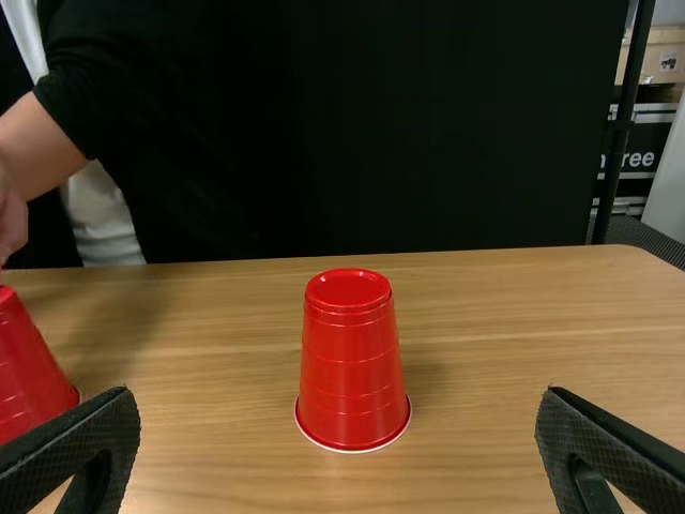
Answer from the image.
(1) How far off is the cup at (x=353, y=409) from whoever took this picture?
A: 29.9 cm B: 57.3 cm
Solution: A
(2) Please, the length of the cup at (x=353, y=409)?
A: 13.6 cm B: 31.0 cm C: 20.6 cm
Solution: A
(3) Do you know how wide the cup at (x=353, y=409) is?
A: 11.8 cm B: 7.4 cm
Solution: B
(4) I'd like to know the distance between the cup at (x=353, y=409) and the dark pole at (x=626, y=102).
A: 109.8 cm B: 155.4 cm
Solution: A
